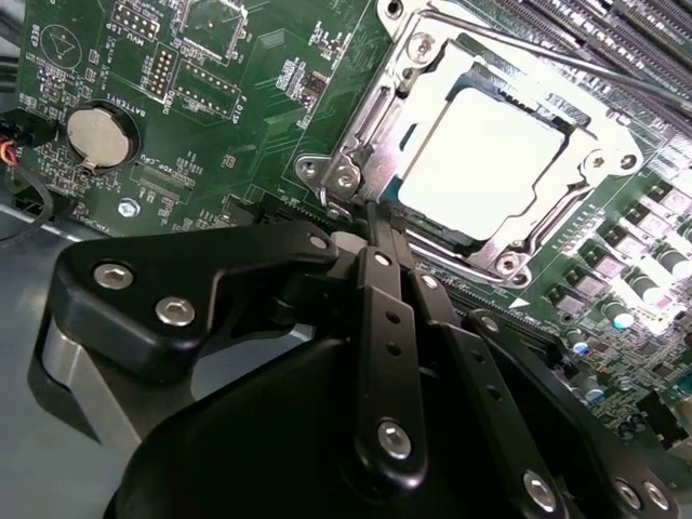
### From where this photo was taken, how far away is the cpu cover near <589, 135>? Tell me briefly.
Depth: 13.4 cm.

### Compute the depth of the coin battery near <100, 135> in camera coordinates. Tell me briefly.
Close to 13.9 cm.

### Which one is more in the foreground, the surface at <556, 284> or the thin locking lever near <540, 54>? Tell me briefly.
It's the thin locking lever near <540, 54>.

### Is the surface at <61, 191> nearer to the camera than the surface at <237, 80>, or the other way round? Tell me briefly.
The surface at <237, 80>.

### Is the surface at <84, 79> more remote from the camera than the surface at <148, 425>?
yes

